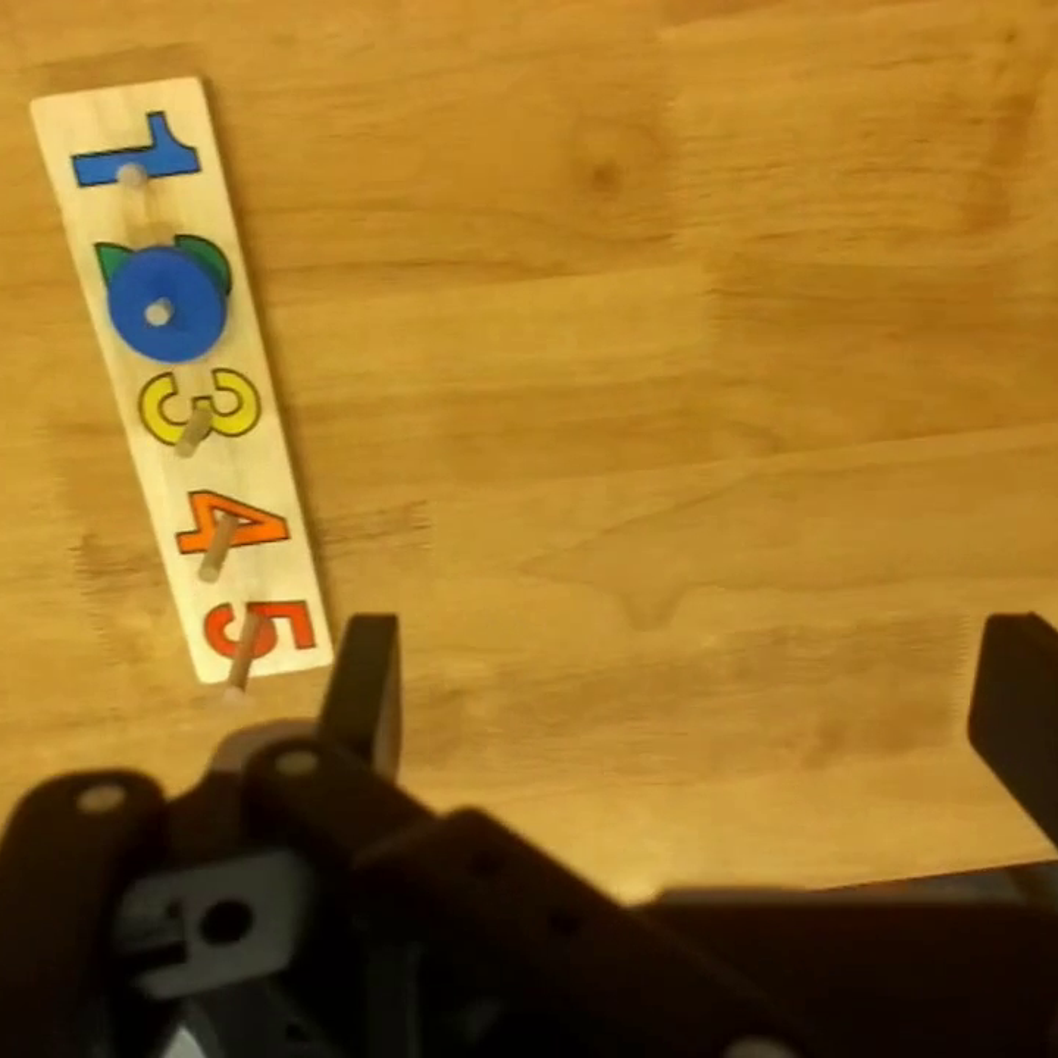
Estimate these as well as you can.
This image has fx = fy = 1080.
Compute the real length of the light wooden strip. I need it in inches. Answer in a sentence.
The estimated length of the light wooden strip is 8.6 in.
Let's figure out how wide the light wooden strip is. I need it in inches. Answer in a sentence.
The light wooden strip has a width of 2.2 in.
